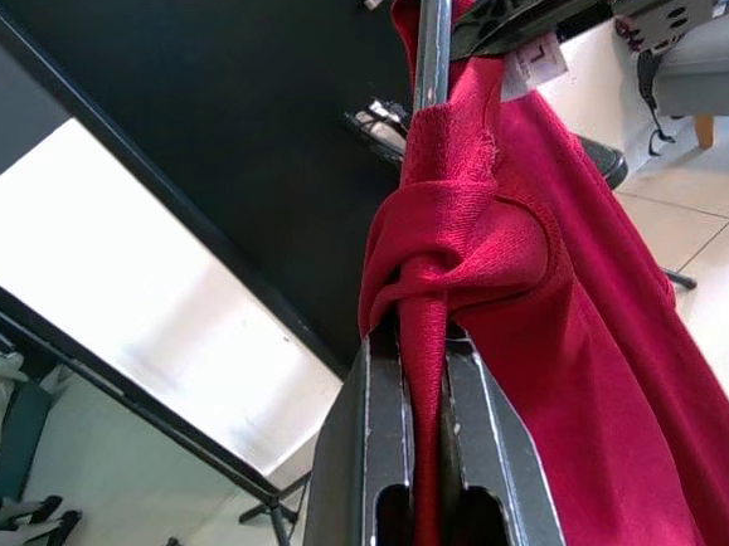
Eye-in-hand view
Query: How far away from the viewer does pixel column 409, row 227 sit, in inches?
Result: 3.4 in.
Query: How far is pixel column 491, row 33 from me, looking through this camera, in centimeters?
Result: 16.9 cm.
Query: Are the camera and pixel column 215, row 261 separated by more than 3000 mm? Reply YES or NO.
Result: NO.
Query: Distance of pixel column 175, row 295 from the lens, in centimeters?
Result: 104.2 cm.
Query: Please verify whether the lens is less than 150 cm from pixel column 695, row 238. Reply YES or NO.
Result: YES.
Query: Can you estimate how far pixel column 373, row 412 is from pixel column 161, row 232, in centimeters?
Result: 102.0 cm.
